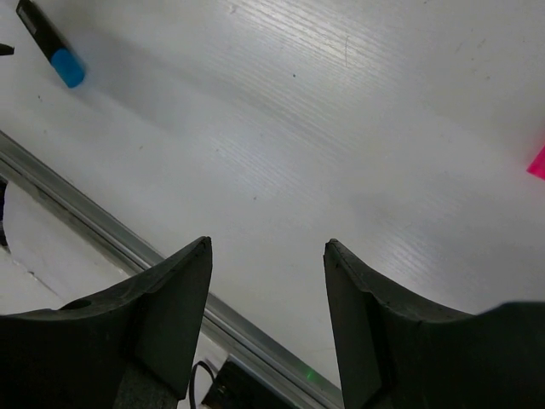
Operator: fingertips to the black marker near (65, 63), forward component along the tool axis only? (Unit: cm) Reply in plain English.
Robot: The forward distance from the fingertips along the tool axis to the black marker near (65, 63) is 26.3cm.
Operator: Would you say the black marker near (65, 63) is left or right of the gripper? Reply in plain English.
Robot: Relative to the end effector, the black marker near (65, 63) falls on the left.
